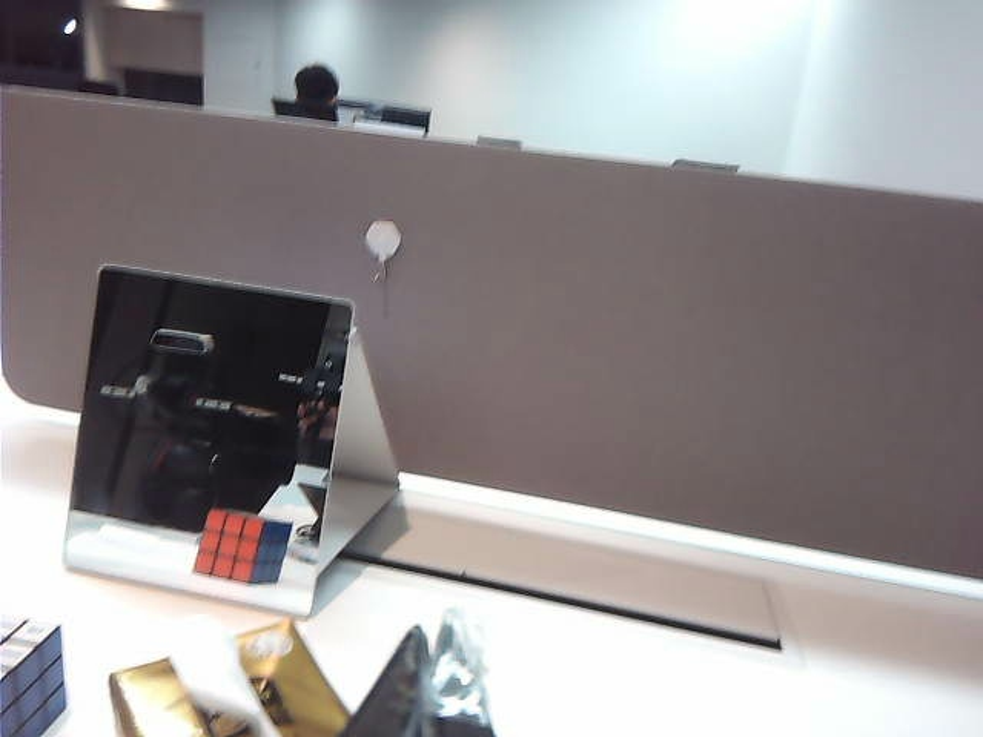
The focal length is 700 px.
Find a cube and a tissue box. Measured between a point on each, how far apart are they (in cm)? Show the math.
Cube: pixel (243, 545), depth ≈ 51.0 cm
Tissue box: pixel (151, 702), depth ≈ 33.8 cm
Gap across the image ≈ 3.6 cm
Depth gap = 51.0 − 33.8 = 17.2 cm
Total distance = √(gap across the image² + depth gap²) = √(3.6² + 17.2²) = 17.6 cm
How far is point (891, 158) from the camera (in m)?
3.065
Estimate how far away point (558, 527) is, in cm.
66.9
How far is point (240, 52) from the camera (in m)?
4.240
